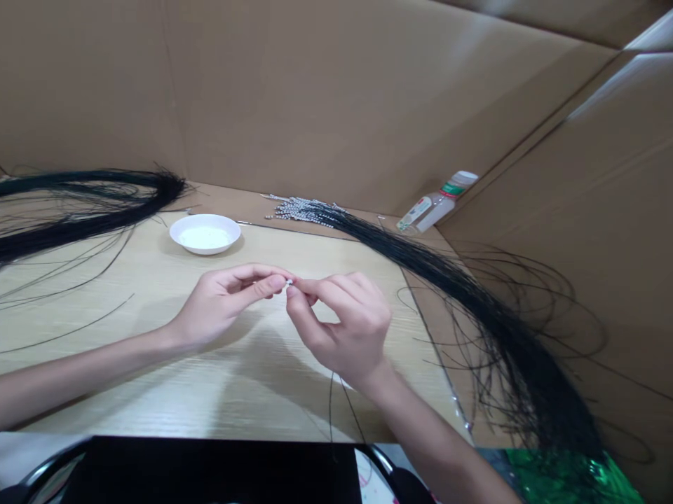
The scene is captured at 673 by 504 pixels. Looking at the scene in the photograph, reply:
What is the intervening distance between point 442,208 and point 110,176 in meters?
0.790

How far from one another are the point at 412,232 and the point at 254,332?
526mm

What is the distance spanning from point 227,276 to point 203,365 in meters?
0.173

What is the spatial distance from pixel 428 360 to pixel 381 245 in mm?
304

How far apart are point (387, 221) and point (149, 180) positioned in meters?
0.632

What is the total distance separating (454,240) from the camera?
2.120ft

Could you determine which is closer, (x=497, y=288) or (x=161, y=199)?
(x=161, y=199)

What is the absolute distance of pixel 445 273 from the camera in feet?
1.777

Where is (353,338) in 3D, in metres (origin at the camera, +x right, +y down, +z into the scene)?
(0.011, 0.082, 0.165)

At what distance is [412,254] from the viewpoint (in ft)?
1.863

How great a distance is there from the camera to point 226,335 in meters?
0.271

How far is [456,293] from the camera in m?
0.495

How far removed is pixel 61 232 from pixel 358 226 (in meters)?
0.596

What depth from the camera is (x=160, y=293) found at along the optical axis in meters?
0.278

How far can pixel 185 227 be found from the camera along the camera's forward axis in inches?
13.28

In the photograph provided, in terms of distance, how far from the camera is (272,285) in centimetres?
19.2

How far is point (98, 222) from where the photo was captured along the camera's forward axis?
0.317 m

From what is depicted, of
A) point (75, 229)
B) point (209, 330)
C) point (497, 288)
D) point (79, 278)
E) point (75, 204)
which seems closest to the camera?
point (209, 330)

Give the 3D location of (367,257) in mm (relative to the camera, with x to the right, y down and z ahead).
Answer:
(61, 16, 504)

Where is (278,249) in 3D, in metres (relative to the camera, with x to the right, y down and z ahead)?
(-0.120, -0.008, 0.438)

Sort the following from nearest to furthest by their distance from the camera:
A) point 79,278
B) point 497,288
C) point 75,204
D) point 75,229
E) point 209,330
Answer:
point 209,330, point 79,278, point 75,229, point 75,204, point 497,288

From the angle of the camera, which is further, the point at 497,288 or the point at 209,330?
the point at 497,288
